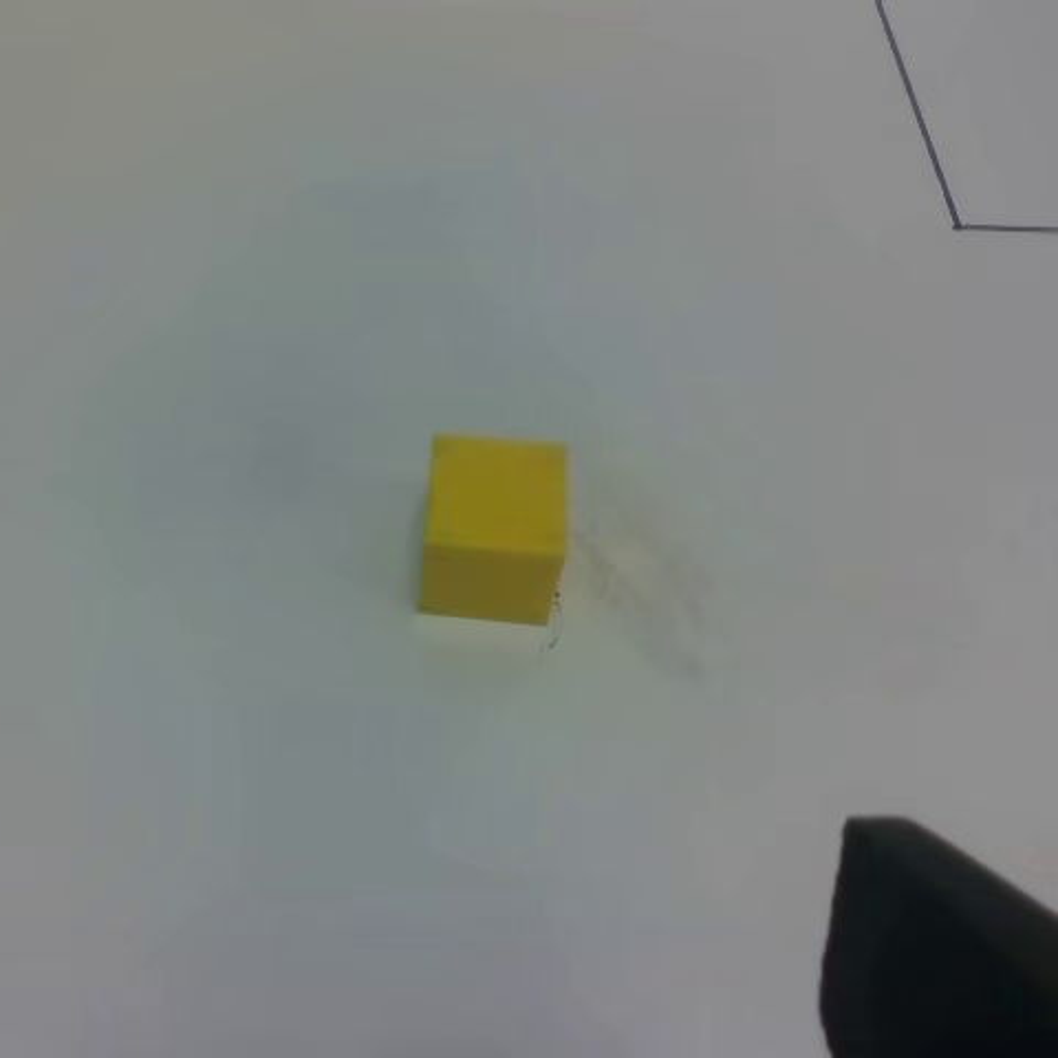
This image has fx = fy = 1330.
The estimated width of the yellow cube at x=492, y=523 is 4.0 centimeters.
